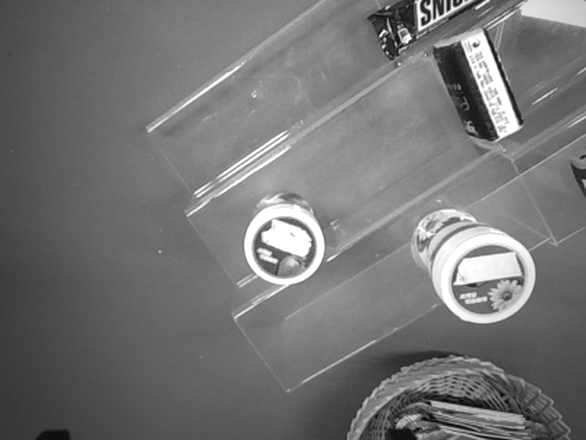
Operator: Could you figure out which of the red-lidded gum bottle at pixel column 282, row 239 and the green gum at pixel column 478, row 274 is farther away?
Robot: I think the red-lidded gum bottle.
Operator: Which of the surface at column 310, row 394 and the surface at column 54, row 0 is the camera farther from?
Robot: Looks like the surface at column 310, row 394.
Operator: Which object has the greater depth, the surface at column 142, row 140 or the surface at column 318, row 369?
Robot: The surface at column 142, row 140, it's more distant.
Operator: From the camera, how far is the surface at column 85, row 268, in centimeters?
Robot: 54.5 cm, roughly.
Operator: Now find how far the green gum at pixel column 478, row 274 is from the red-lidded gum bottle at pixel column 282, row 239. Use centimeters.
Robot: It's about 12.8 cm.
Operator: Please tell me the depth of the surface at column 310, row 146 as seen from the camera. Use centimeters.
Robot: It's 52.3 cm away.
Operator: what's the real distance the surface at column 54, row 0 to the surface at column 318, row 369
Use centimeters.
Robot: It comes to 40.6 cm.
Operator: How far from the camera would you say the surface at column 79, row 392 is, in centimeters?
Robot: It's roughly 57.6 cm from the lens.
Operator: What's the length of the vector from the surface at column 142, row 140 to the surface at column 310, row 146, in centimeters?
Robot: Roughly 16.3 cm in a straight line.
